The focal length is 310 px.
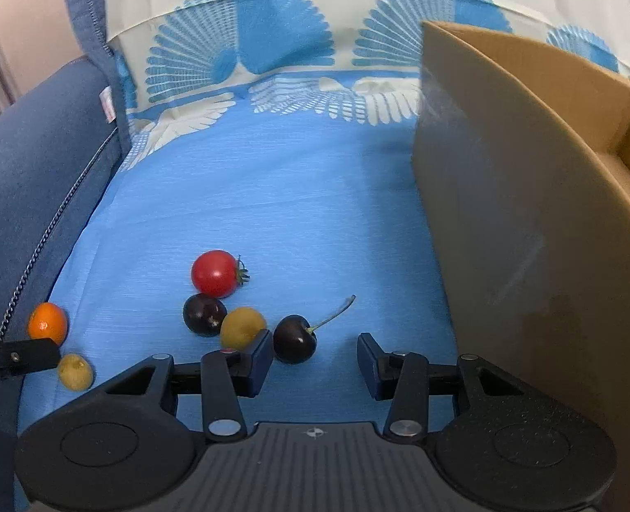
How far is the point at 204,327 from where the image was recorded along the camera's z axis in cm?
17.3

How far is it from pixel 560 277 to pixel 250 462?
0.097 meters

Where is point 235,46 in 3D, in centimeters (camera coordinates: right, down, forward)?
(-11.0, -29.0, 34.2)

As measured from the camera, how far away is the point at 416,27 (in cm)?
32.5

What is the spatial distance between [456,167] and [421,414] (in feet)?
0.464

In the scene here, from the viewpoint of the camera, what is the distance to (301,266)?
0.678ft

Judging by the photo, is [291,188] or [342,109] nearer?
[291,188]

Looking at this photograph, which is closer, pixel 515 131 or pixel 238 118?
pixel 515 131

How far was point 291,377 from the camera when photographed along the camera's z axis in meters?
0.161

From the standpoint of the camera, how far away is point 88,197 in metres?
0.294

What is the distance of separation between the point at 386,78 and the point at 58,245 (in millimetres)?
459

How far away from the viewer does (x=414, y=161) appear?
0.831 feet

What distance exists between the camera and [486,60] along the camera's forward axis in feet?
0.331

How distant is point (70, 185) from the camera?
263mm

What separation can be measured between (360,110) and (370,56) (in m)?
0.127

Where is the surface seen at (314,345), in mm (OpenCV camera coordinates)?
(0, 48, 160)

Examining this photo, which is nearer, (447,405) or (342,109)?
(447,405)
